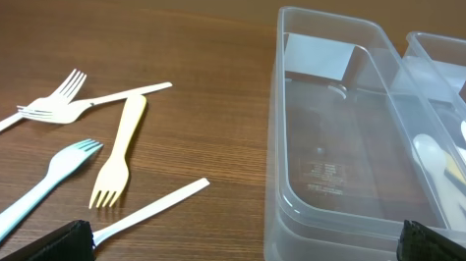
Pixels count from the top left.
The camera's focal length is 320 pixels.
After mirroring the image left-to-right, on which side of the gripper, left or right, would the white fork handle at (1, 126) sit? Right
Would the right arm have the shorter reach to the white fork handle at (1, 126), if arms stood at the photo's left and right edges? No
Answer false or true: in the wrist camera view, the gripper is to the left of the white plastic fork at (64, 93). False
